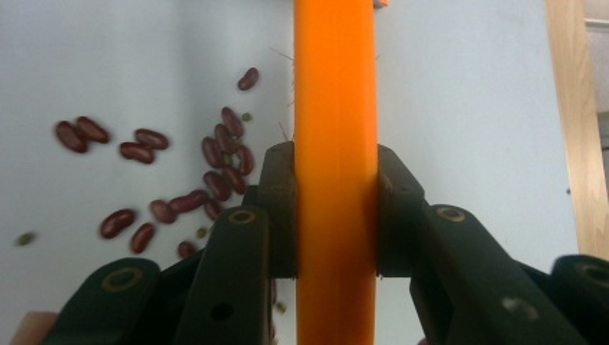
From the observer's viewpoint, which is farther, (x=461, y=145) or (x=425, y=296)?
(x=461, y=145)

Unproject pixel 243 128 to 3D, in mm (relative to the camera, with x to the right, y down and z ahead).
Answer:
(-32, -23, 164)

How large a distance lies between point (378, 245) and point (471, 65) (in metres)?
0.21

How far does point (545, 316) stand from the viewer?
4.2cm

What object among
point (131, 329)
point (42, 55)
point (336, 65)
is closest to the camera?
point (131, 329)

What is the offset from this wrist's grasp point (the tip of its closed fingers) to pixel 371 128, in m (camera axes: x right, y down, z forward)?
(0.006, -0.016, -0.042)

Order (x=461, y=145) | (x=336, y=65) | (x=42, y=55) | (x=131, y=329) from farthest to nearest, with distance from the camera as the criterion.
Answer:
(x=461, y=145) > (x=42, y=55) > (x=336, y=65) > (x=131, y=329)

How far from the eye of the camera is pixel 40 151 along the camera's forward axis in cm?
13.1

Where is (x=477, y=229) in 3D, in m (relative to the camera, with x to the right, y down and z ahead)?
(0.034, 0.011, 0.062)

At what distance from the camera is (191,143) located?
0.15m

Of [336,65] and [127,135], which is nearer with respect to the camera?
[336,65]

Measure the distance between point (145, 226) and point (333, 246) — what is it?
109mm

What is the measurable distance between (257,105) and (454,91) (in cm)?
14.6

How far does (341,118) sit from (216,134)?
0.343 ft

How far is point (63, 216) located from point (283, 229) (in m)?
0.12

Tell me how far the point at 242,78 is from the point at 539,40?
26.3cm

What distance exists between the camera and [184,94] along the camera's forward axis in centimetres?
15.3

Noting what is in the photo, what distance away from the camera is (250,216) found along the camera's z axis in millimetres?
67

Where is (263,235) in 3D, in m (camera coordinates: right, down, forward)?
(-0.008, 0.012, 0.061)

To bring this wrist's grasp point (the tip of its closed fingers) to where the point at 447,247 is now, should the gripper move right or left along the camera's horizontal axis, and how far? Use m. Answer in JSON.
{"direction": "right", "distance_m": 0.017}

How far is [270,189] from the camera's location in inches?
2.65

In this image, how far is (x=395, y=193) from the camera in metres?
0.07

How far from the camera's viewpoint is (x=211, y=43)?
159 millimetres

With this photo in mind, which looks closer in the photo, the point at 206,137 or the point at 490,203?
the point at 206,137

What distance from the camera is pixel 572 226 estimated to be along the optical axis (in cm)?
27.7

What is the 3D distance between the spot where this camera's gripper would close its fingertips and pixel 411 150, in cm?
11.5

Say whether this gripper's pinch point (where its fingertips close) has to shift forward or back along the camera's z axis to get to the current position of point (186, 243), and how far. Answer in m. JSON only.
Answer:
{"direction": "forward", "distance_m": 0.039}
